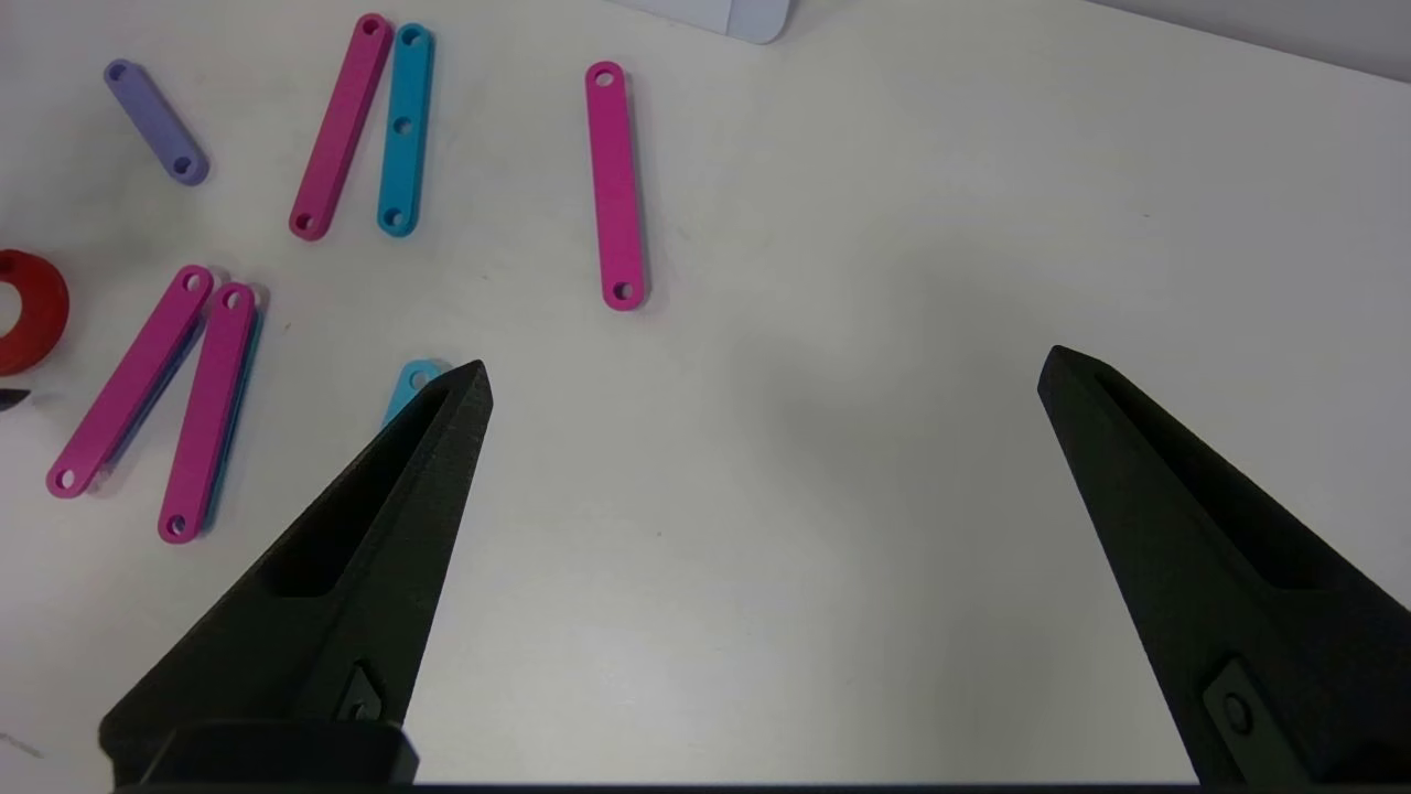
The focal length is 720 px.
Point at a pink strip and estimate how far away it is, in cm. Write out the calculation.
Location: (149, 356)
Endpoints: (60, 496), (206, 270)
Size in pixels = sqrt((206 - 60)**2 + (496 - 270)**2) = 269 px
Real size ~ 13.0 cm
Depth = focal length * real size / size in pixels = 720 * 13.0 / 269 = 34.8 cm
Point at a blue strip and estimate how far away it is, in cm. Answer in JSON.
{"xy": [399, 202], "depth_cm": 36.3}
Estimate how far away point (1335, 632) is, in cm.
7.1
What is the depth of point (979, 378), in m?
0.34
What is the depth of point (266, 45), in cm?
39.6
